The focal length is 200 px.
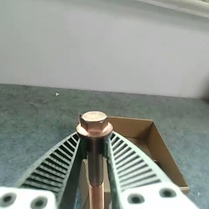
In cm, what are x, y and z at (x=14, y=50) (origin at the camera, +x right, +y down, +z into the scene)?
(-19.3, -11.6, 41.8)

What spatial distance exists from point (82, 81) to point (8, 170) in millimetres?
279

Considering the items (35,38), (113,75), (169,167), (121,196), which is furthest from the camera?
(113,75)

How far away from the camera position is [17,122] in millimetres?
372

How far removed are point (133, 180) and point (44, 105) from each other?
37.6 cm

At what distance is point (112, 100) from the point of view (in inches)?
20.04

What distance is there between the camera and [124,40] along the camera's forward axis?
461mm

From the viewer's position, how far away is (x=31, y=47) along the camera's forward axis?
1.384ft

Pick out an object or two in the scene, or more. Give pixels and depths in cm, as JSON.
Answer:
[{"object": "bolt", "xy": [94, 130], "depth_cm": 11.5}]

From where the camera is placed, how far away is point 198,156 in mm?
416

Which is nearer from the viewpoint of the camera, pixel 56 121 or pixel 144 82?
pixel 56 121

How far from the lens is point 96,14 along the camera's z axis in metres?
0.412

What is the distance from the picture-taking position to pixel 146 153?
38.5 centimetres

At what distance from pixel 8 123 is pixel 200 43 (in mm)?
489

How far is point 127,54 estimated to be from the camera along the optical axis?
48.5 cm

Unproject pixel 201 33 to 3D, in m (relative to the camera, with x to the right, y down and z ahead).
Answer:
(0.239, -0.175, 0.496)

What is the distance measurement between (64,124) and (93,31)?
0.213m

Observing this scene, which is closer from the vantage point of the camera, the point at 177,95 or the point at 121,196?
the point at 121,196
